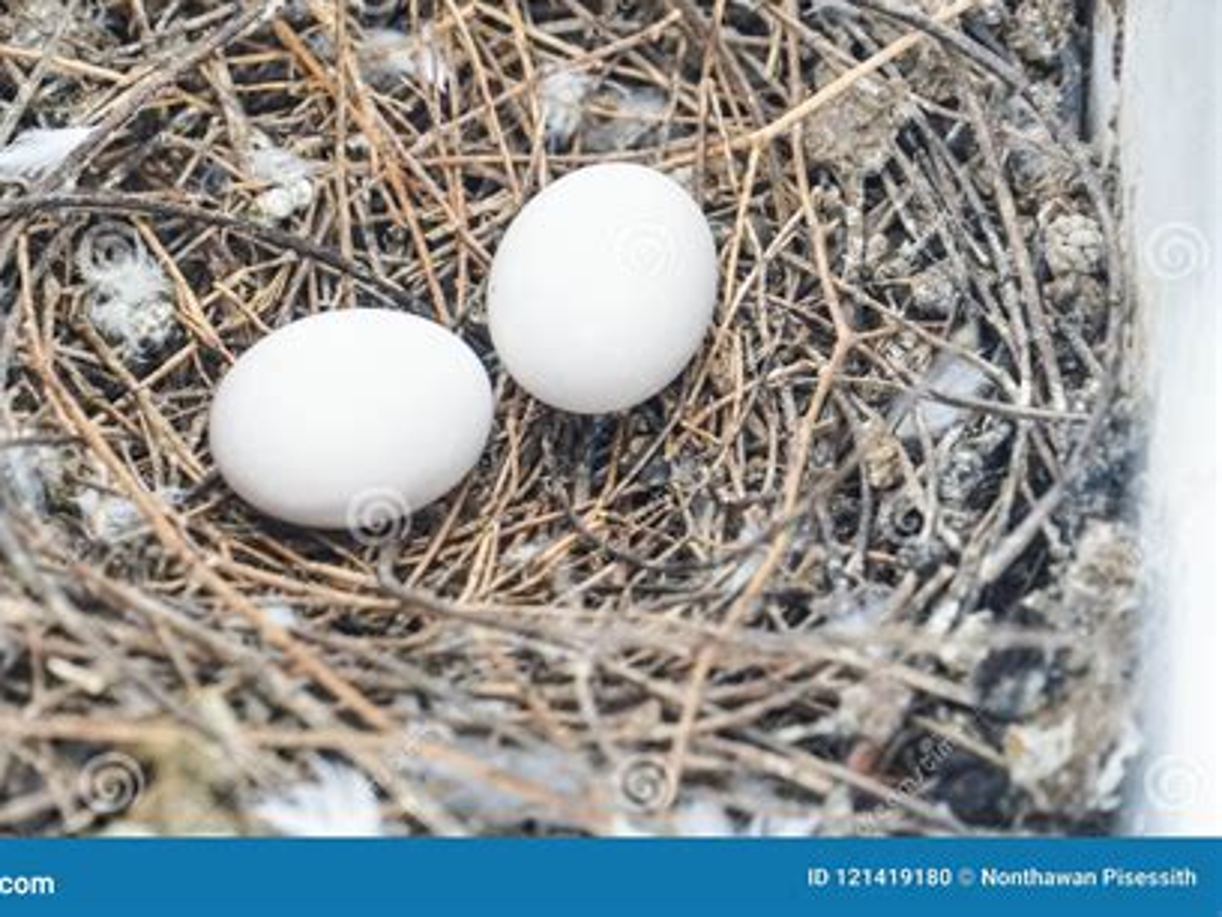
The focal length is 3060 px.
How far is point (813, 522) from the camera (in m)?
0.427
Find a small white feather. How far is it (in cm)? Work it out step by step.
Pixel: (324, 807)
Endpoints: (253, 810), (378, 804)
Size in the image = √((378 - 253)² + (810 - 804)²) = 125 px
Real size ≈ 1.6 cm
Depth = focal length · real size / size in the image = 3060 · 1.6 / 125 = 39.2 cm
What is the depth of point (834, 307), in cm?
44.9
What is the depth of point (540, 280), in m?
0.429
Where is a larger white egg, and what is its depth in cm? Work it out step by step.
Pixel: (351, 418)
Endpoints: (211, 442), (489, 394)
Size in the image = √((489 - 211)² + (442 - 394)²) = 282 px
Real size ≈ 3.9 cm
Depth = focal length · real size / size in the image = 3060 · 3.9 / 282 = 42.3 cm
